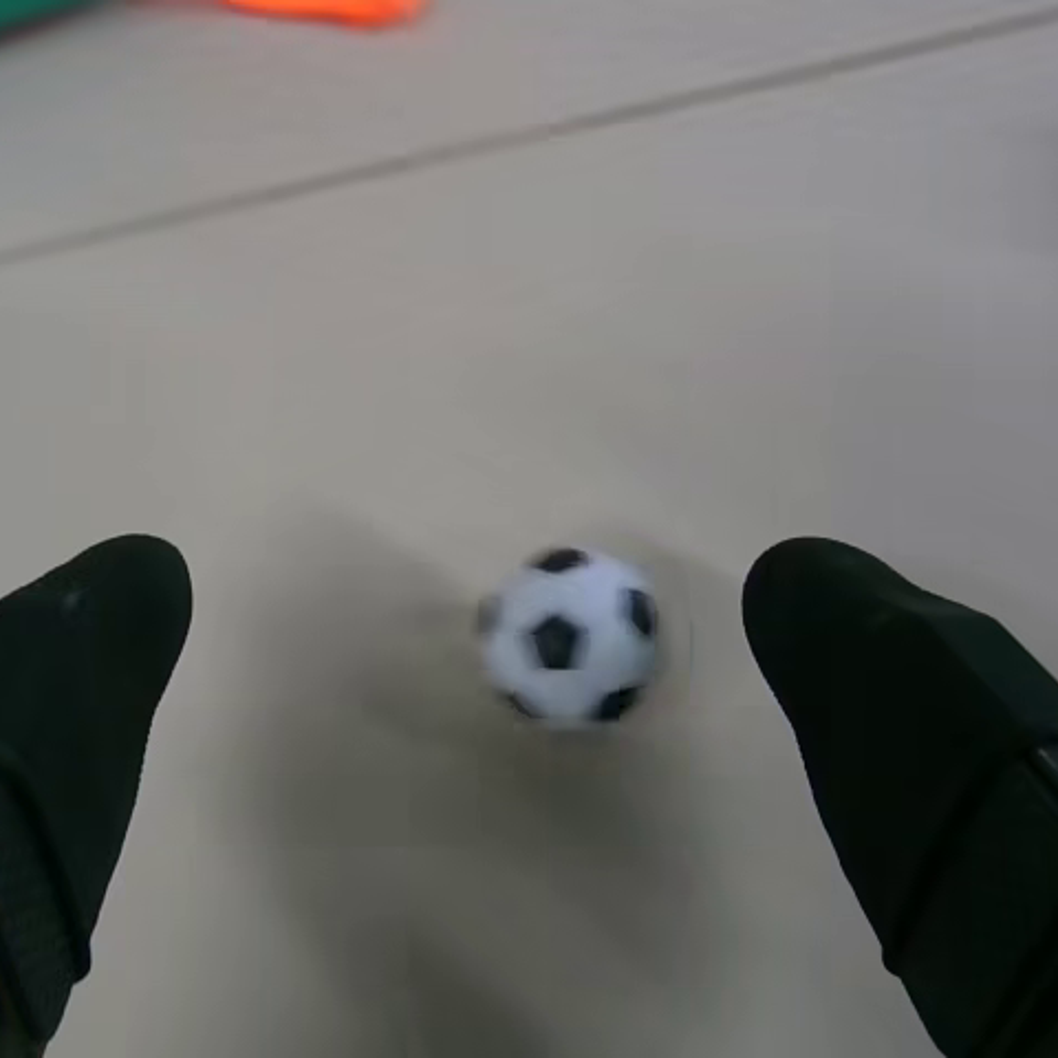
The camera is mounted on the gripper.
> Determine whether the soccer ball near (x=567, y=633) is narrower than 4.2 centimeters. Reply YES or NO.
YES
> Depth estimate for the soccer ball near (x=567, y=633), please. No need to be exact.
0.11 meters
